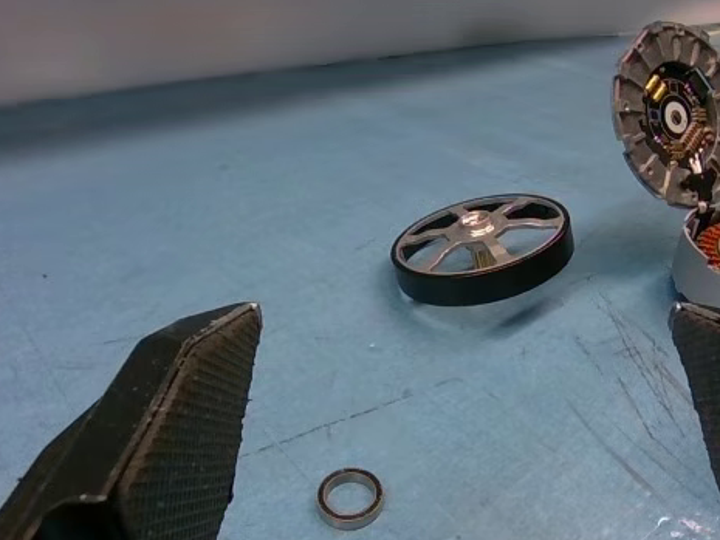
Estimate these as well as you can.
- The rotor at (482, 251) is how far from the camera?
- It's 26.9 centimetres away.
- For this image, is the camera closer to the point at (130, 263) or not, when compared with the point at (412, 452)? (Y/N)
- N.
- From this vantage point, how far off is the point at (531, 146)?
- It's roughly 45.2 centimetres from the lens.
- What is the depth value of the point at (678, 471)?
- The depth is 19.0 centimetres.
